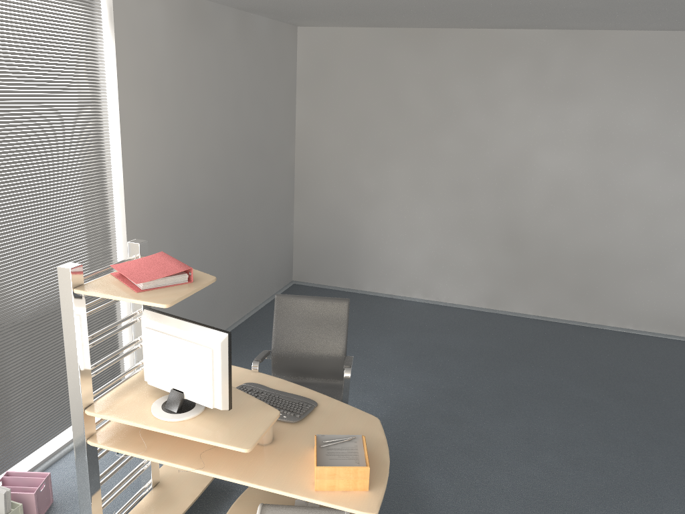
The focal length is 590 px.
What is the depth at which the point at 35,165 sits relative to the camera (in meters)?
3.45

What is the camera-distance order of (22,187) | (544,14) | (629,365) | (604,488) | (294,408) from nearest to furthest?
(294,408) → (22,187) → (604,488) → (544,14) → (629,365)

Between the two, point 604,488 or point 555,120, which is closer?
point 604,488

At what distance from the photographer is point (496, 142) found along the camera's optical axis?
6235 mm

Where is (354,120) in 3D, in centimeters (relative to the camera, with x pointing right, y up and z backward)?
(14, 153, -664)

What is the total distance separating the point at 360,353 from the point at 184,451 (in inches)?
115

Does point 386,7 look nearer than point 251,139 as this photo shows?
Yes

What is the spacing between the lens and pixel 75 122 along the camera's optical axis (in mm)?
3693

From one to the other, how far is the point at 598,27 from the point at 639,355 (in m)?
3.12

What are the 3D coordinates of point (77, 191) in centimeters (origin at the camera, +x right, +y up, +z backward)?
(-169, 42, -378)

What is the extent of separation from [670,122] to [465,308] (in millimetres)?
2776

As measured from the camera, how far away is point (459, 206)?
6515 mm

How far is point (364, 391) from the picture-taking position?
4.81m

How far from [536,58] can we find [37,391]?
5247 mm

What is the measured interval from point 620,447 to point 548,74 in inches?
142

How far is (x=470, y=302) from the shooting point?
6747mm

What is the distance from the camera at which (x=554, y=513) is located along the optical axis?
3.49 m

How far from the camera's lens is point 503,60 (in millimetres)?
6015

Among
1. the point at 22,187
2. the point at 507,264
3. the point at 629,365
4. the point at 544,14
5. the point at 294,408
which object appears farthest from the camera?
the point at 507,264

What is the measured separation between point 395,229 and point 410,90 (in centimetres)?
154

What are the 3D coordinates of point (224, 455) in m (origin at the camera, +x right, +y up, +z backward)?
(-0.53, -0.90, -2.68)

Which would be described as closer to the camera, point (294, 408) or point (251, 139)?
point (294, 408)

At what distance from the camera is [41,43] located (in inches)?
133
